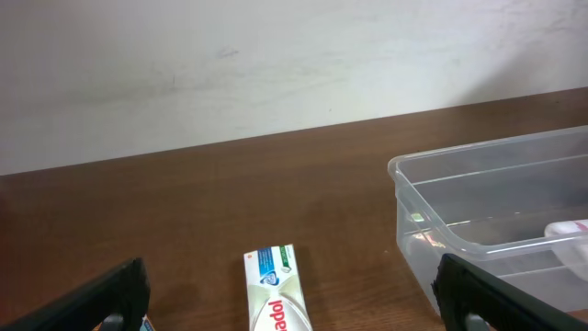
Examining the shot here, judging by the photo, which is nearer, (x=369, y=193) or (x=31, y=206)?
(x=369, y=193)

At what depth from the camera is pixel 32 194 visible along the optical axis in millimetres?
505

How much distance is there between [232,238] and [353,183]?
18.6cm

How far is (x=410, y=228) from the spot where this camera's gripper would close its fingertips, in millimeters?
208

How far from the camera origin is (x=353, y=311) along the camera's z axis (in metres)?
0.26

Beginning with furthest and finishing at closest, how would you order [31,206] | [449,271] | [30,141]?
1. [30,141]
2. [31,206]
3. [449,271]

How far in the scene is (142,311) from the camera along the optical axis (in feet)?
0.30

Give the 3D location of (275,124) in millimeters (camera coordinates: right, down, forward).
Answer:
(-40, -85, 608)

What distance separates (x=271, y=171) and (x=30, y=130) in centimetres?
46.3

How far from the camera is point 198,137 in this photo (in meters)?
0.60

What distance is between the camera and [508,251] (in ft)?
0.60

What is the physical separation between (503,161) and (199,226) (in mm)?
358

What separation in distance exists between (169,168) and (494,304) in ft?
1.76

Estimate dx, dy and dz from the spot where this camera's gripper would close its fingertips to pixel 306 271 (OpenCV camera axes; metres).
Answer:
(0.013, 0.075, 0.211)

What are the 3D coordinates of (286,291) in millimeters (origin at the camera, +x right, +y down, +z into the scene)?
(-7, 107, 254)

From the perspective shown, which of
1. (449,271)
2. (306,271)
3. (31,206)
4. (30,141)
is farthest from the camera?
(30,141)

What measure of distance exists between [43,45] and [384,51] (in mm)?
591

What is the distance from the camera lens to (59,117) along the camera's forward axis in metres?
0.54

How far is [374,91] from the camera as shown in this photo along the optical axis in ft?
1.98

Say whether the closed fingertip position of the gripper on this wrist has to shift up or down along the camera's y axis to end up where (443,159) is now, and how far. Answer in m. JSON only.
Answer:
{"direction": "up", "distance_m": 0.040}

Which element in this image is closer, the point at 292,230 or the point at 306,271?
the point at 306,271

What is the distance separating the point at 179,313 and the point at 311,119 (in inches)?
17.06

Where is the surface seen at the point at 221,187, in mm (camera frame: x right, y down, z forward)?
(-113, 32, 463)

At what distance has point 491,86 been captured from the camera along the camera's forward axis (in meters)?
0.63

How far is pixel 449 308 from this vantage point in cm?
8.8

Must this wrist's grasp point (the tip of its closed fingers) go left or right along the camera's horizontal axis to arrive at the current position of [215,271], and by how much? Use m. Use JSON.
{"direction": "left", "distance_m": 0.084}

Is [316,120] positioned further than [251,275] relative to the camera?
Yes
